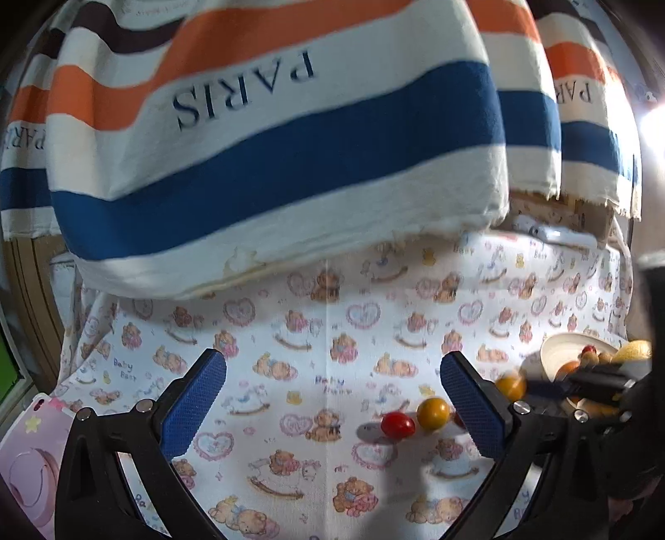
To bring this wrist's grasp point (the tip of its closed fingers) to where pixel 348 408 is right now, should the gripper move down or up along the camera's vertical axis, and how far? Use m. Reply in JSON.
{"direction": "down", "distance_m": 0.085}

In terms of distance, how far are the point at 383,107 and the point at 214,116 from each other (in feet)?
0.43

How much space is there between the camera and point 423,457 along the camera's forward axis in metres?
0.15

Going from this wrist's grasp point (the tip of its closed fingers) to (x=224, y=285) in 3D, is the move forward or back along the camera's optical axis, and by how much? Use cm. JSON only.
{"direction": "forward", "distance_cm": 4.8}

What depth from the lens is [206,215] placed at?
0.572ft

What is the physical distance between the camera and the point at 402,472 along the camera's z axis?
14.2cm

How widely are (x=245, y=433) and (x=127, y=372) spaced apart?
0.19 metres

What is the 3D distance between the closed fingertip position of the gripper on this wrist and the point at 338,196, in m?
0.10

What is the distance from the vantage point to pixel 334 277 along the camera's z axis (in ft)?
0.81

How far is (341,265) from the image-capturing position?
0.24 meters

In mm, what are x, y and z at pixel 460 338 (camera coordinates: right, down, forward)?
(157, 75, 275)

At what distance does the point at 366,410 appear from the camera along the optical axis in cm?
20.8

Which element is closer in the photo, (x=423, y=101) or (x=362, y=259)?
(x=423, y=101)

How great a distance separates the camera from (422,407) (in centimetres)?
18.2

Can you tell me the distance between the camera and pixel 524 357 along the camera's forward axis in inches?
9.84

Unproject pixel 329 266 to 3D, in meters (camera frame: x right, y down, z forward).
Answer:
(-0.002, -0.010, 0.244)

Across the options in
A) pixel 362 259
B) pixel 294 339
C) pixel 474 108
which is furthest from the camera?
pixel 294 339

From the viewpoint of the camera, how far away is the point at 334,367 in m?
0.26

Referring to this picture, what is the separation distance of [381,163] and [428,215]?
0.05 metres

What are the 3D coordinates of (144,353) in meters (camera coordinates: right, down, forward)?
(-0.229, 0.093, 0.240)

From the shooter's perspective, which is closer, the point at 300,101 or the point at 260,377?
the point at 300,101

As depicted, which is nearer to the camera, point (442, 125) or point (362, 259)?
point (442, 125)

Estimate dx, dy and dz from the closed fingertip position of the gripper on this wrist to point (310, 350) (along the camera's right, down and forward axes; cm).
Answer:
(-2.3, 4.4, 13.6)

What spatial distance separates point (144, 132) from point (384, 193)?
20.2 centimetres

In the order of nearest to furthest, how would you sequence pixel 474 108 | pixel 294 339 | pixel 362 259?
pixel 474 108
pixel 362 259
pixel 294 339

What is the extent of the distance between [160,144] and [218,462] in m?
0.26

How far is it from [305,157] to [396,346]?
21.5 cm
